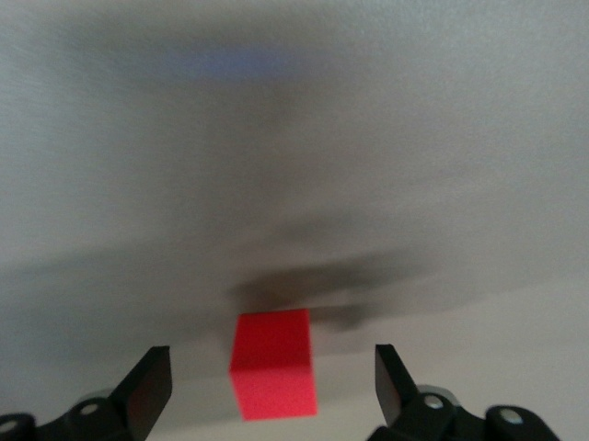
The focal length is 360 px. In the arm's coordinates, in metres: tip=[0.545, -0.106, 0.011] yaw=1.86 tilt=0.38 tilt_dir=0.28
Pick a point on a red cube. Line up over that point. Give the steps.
Red cube: at (271, 369)
Going straight down, the gripper lands at: (273, 351)
Gap right in the image ~ -0.001 m
Gap up in the image ~ 0.000 m
Image right, in the arm's axes = (cos(yaw), sin(yaw)) = (cos(1.86), sin(1.86)) = (-0.285, 0.958)
Image up, in the arm's axes = (-sin(yaw), cos(yaw)) = (-0.958, -0.285)
Move = gap right * image right + gap up * image up = -0.001 * (-0.285, 0.958) + 0.000 * (-0.958, -0.285) = (0.000, -0.001) m
New position = tip + move = (0.545, -0.106) + (0.000, -0.001) = (0.545, -0.107) m
Distance to move = sqrt(0.000**2 + (-0.001)**2) = 0.001 m
Lined up already (within 0.02 m)? 0.001 < 0.02, so yes
